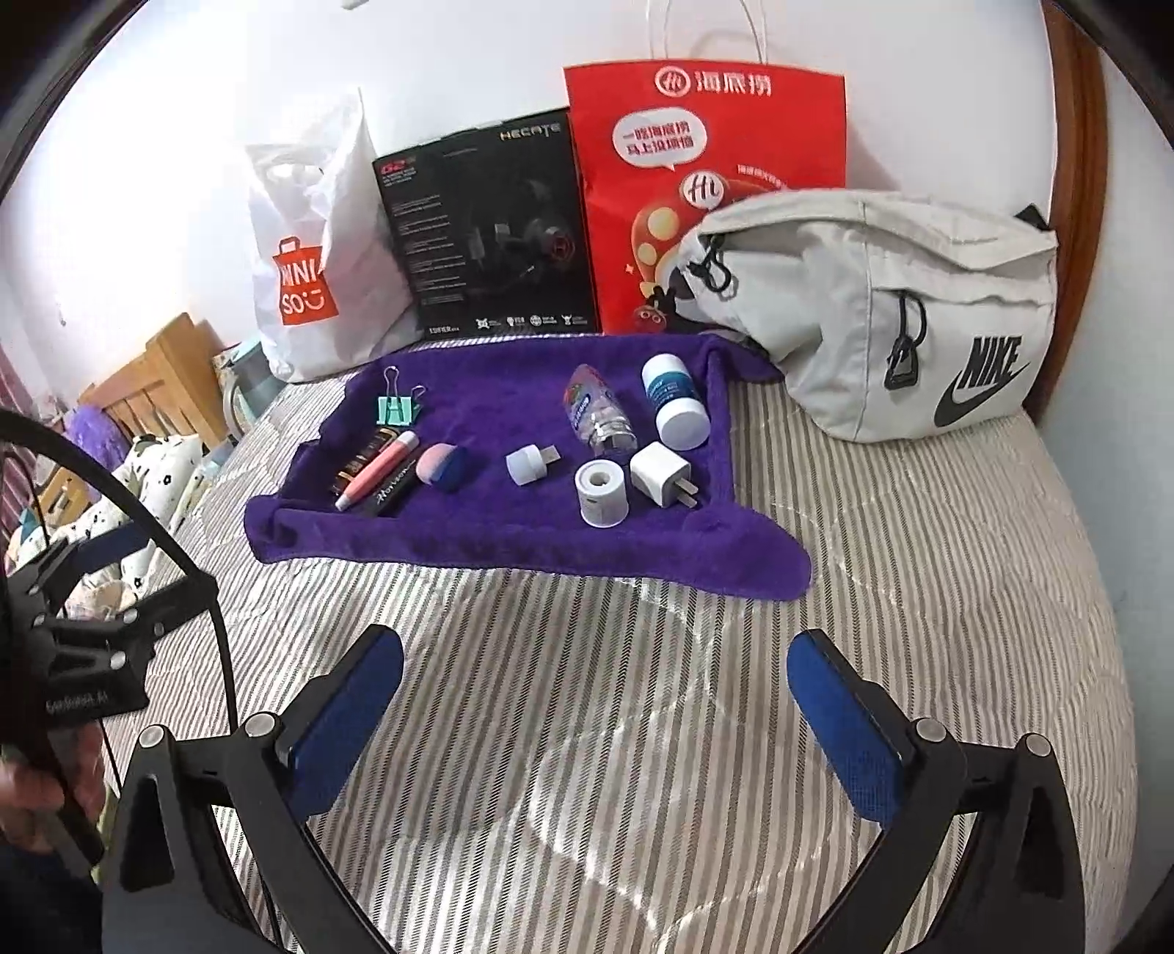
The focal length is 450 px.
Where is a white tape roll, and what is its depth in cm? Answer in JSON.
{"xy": [602, 490], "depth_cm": 25.9}
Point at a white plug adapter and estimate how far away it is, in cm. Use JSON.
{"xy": [662, 474], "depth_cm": 26.5}
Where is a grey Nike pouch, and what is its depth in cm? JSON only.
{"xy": [896, 294], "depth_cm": 21.6}
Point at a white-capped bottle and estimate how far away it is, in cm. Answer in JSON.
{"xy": [676, 401], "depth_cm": 29.4}
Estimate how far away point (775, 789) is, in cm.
16.8
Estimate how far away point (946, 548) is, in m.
0.231
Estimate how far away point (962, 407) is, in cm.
26.0
